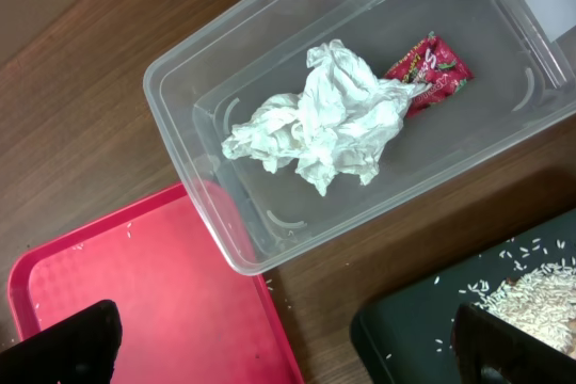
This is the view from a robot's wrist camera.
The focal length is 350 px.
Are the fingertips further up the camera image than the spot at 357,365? Yep.
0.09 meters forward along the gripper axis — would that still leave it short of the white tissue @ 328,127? yep
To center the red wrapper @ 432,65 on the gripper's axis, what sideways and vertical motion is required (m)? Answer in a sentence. In gripper coordinates, pointing the fingers straight at the red wrapper @ 432,65 calls for a shift of 0.129 meters to the right and 0.045 meters up.
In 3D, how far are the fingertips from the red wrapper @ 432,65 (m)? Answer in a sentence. The gap between the jaw tips and the red wrapper @ 432,65 is about 0.289 meters.
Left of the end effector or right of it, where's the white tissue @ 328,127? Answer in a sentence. The lateral correction needed for the white tissue @ 328,127 is to the right.
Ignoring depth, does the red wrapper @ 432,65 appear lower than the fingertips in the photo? Nope.
